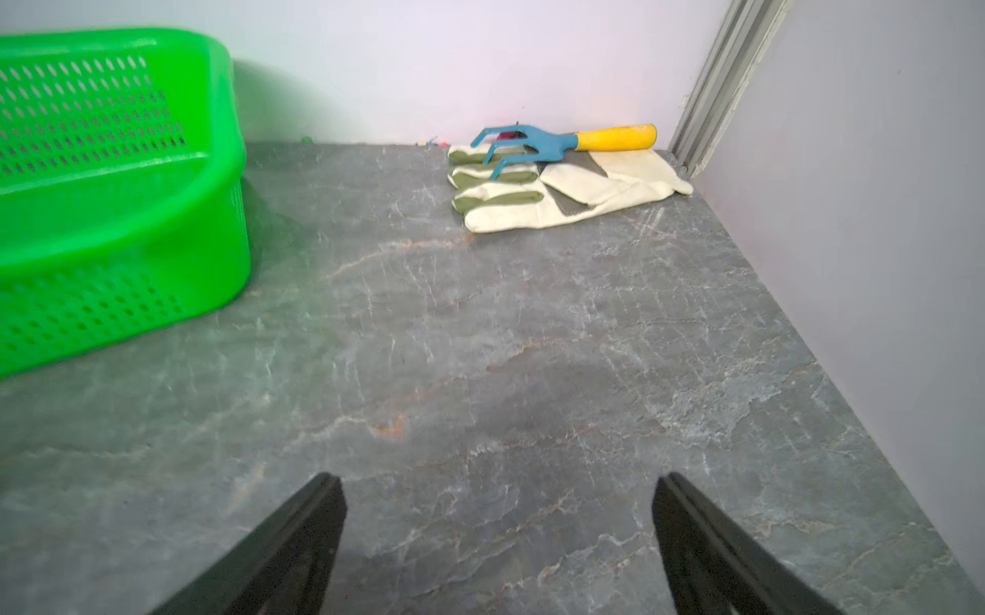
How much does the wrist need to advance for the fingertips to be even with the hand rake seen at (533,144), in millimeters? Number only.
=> 328
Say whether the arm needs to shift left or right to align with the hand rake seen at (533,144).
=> right
